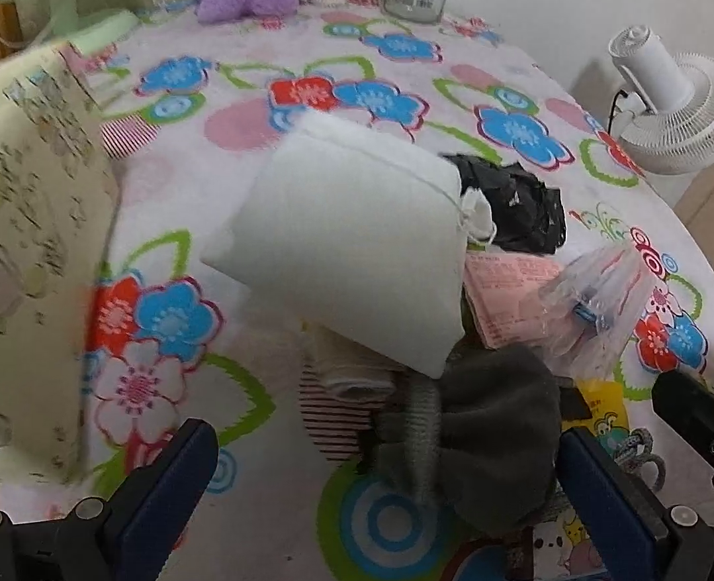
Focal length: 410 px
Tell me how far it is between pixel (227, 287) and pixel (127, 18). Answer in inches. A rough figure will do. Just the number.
18
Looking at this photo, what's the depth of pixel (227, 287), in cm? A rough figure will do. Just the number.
17
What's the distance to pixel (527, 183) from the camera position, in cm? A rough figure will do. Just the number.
19
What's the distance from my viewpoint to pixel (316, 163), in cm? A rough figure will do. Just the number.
11
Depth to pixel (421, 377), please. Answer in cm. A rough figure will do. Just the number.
11
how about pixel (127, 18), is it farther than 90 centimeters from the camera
nope
